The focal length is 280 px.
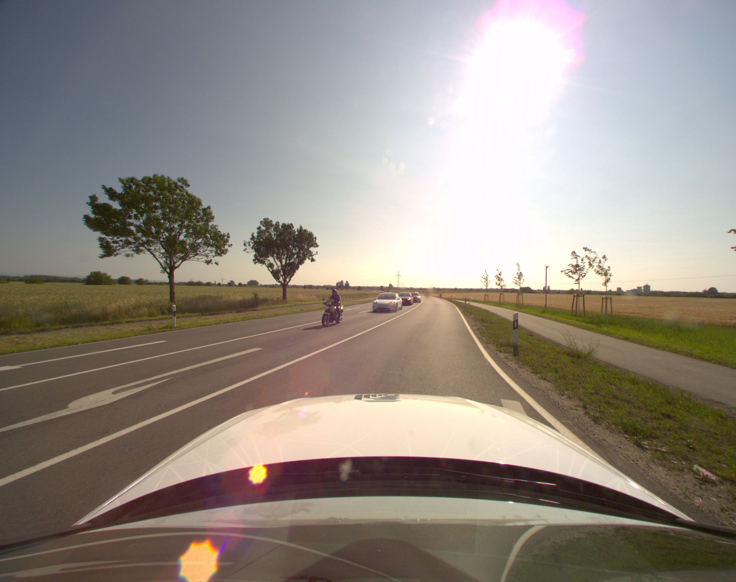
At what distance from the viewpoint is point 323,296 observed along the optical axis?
46.7 m

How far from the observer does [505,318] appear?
17741 millimetres

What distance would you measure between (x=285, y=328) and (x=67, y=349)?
5994mm

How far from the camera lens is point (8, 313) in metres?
14.7

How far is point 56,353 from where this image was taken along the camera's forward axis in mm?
6944

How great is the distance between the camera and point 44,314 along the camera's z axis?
1400 centimetres

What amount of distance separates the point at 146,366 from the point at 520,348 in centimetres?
876

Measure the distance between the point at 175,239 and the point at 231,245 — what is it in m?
3.87

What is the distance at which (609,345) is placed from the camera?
9411 millimetres

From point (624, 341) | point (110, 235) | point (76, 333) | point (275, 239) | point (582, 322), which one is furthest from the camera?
point (275, 239)

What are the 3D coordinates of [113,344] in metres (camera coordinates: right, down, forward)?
(-7.80, 1.63, 8.27)

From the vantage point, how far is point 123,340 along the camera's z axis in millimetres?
8945

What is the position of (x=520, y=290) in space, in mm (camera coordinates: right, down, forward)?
(18764, 110, 34987)

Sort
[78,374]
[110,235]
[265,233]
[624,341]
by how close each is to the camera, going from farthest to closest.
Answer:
[265,233]
[110,235]
[624,341]
[78,374]

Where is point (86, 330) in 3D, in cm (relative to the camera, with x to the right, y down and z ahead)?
(-1230, 172, 1183)

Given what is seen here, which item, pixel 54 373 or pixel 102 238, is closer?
pixel 54 373

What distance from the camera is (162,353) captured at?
6733 mm

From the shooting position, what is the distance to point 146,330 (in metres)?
10.8

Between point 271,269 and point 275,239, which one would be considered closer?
point 275,239

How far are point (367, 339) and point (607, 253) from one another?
86.3 feet

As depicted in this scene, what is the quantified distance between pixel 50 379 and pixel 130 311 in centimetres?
1595

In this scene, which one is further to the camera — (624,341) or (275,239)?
(275,239)

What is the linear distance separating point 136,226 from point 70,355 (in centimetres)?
1429
